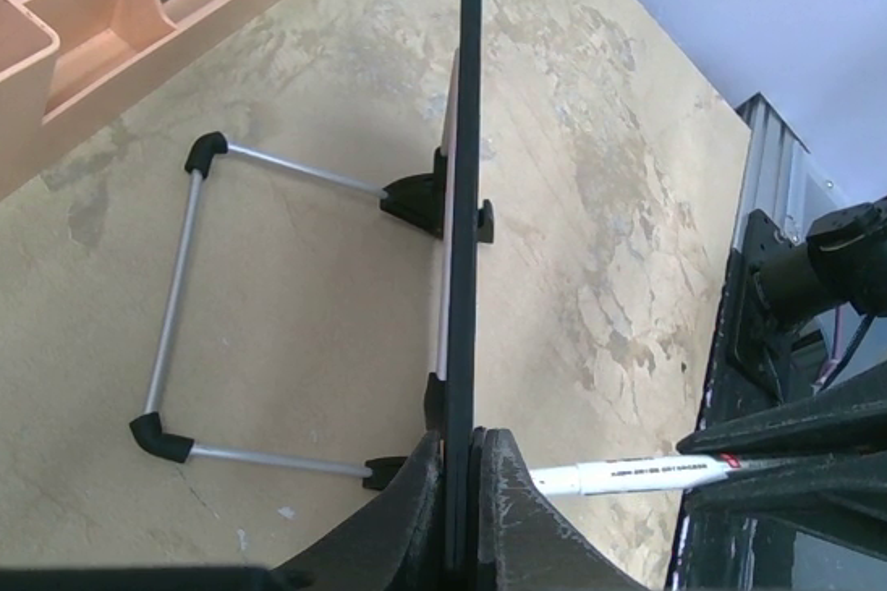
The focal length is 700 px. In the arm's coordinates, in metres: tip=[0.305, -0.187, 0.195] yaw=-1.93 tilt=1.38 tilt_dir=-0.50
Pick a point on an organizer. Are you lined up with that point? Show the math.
Organizer: at (39, 62)
Where the gripper would land if it went straight down: (220, 568)
Error right in the picture ≈ -0.109 m
Error up in the picture ≈ 0.131 m
Picture right, in the arm's axes = (cos(yaw), sin(yaw)) = (cos(-1.93), sin(-1.93)) = (-0.352, -0.936)
Picture up, in the arm's axes = (-sin(yaw), cos(yaw)) = (0.936, -0.352)
Move = error right · picture right + error up · picture up = -0.109 · (-0.352, -0.936) + 0.131 · (0.936, -0.352) = (0.161, 0.056) m
Target = tip + move = (0.305, -0.187) + (0.161, 0.056) = (0.466, -0.131) m
Distance to move = √(0.161² + 0.056²) = 0.170 m
Lined up (within 0.02 m)? 0.170 ≥ 0.02, so no
